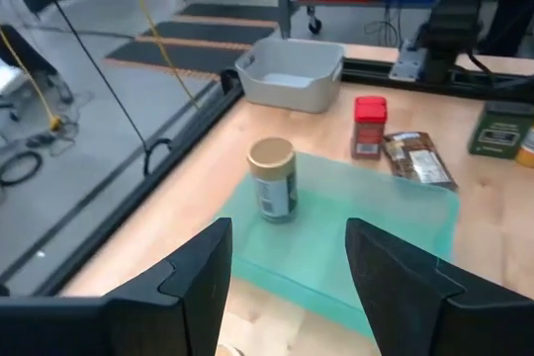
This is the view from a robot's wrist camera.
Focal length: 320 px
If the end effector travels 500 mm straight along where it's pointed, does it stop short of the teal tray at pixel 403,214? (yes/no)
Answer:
no
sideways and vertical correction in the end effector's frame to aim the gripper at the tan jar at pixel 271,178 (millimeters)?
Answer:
The sideways and vertical offset from the gripper's axis to the tan jar at pixel 271,178 is 5 mm to the right and 73 mm down.
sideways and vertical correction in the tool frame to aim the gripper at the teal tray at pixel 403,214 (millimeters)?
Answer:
It's 183 mm to the right and 130 mm down in the gripper's frame.
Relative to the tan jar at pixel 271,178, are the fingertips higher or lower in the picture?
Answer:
The fingertips are lower in the picture.
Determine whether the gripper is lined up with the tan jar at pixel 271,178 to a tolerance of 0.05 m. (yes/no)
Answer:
no
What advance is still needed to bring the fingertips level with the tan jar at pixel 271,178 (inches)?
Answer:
Still 10.5 in.
